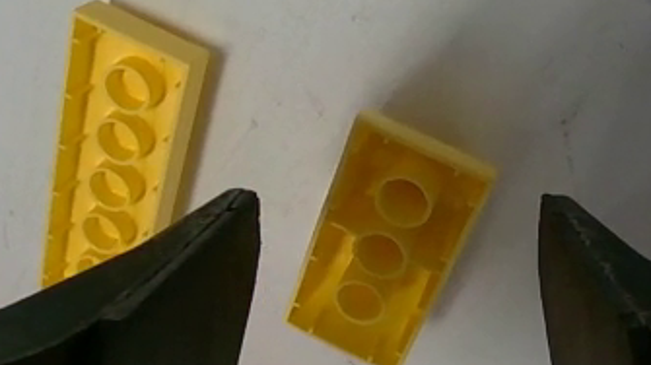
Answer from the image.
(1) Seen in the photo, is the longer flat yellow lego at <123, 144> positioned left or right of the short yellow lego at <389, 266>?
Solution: left
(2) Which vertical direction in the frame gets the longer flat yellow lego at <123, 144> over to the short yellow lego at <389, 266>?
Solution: down
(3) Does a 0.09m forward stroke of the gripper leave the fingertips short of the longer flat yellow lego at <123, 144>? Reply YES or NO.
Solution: NO
